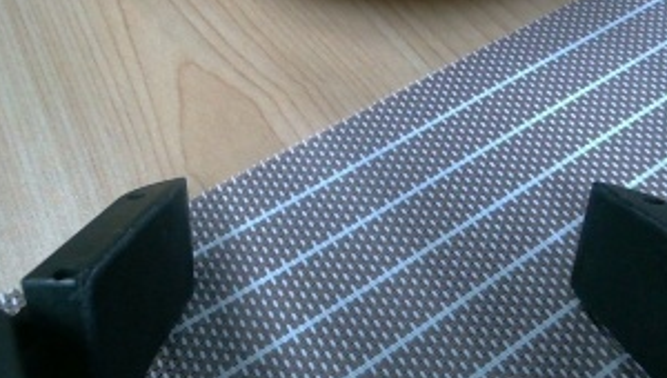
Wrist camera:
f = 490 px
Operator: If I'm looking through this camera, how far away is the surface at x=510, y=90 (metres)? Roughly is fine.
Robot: The surface at x=510, y=90 sits about 0.12m away.
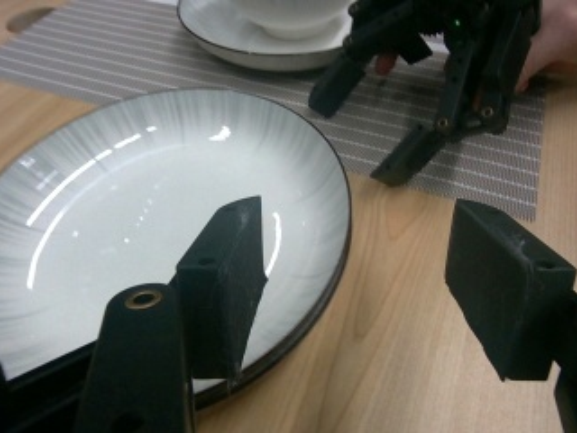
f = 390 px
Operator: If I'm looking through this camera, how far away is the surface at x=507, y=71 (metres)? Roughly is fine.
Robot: The surface at x=507, y=71 sits about 0.18m away.
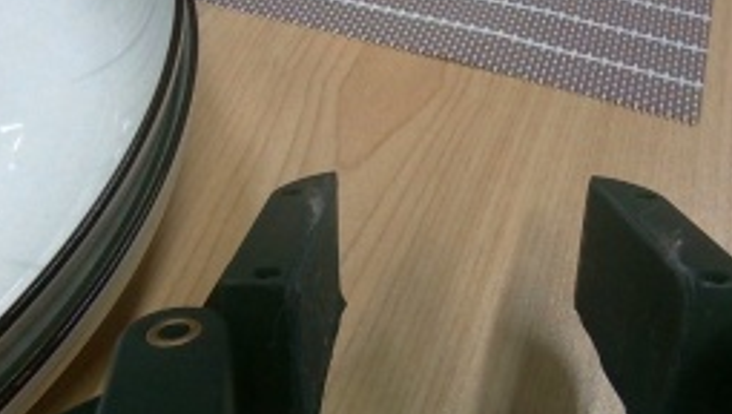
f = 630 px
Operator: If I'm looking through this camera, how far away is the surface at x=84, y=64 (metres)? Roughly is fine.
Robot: The surface at x=84, y=64 sits about 0.13m away.
